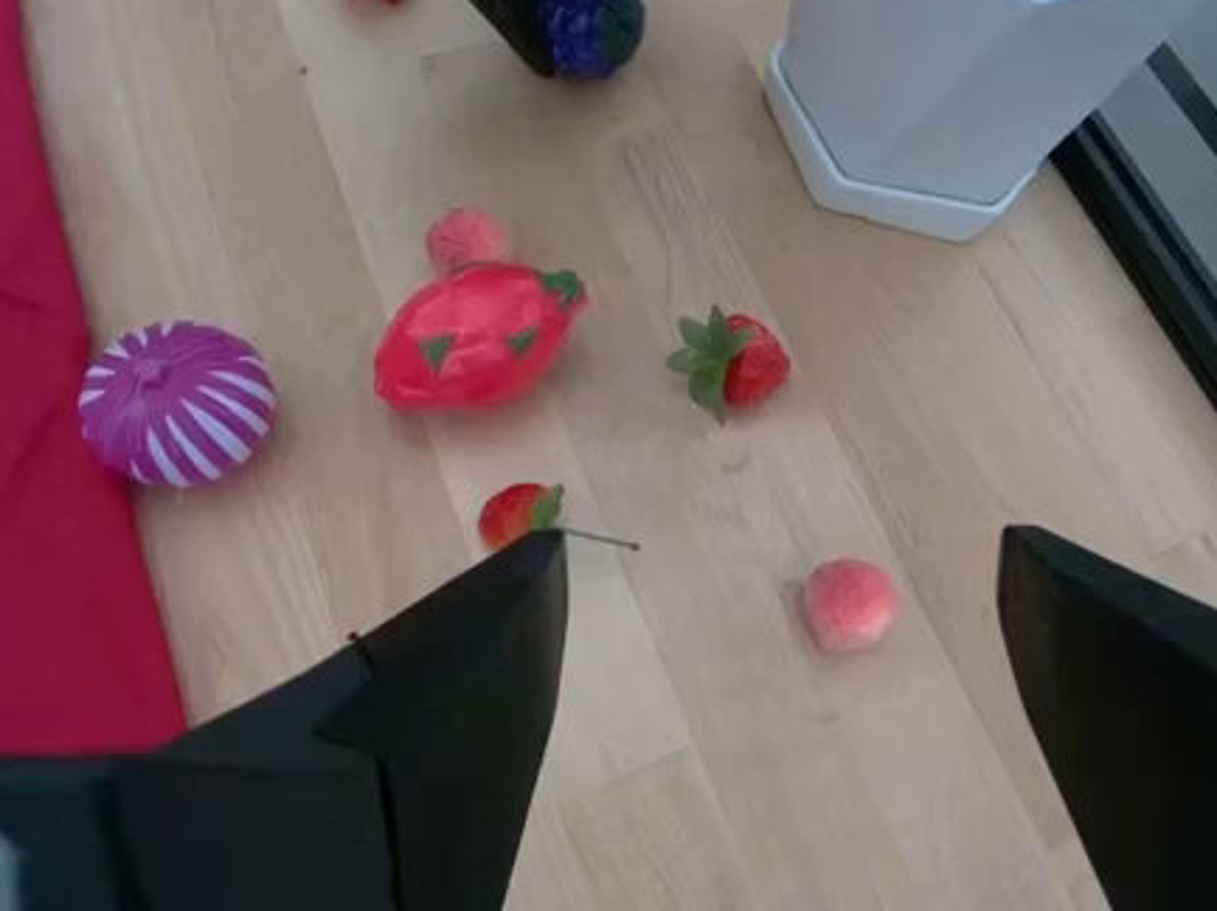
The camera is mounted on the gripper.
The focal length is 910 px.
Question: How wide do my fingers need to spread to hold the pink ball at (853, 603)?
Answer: 3.1 cm.

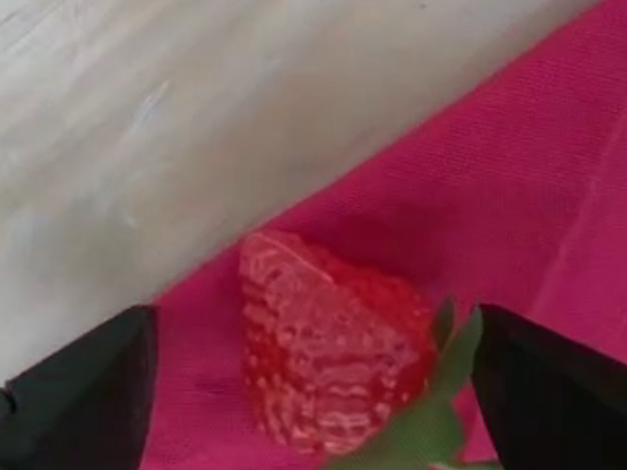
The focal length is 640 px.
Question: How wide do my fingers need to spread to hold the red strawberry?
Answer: 2.9 cm.

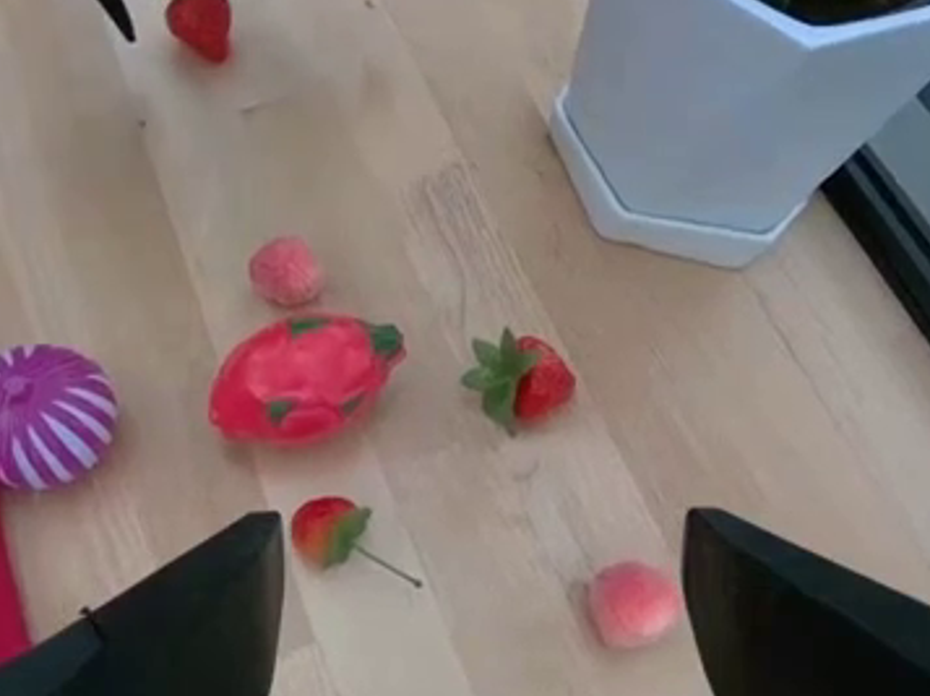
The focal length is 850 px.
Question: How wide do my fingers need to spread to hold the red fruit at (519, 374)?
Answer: 3.5 cm.

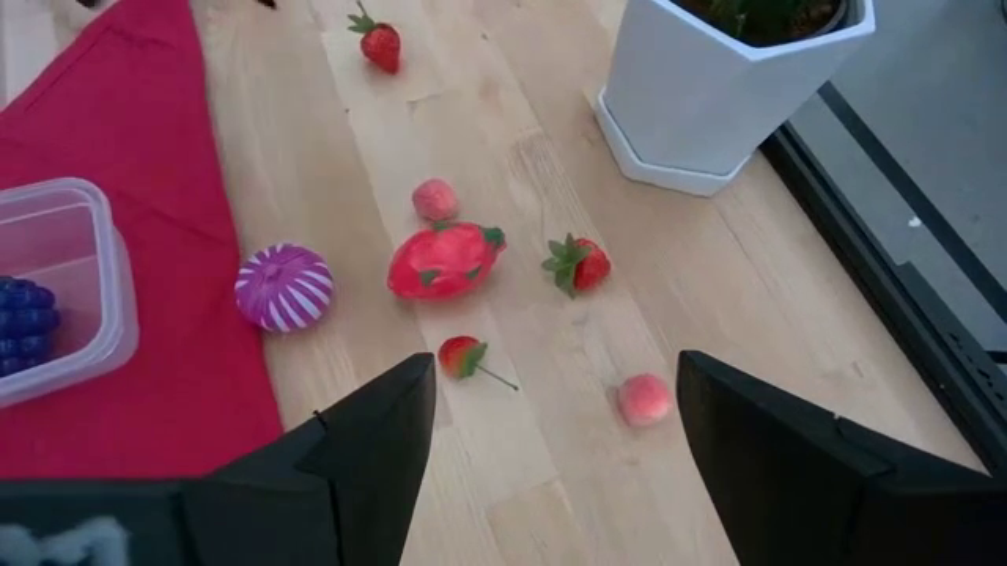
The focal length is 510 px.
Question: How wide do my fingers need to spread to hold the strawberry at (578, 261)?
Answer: 4.1 cm.

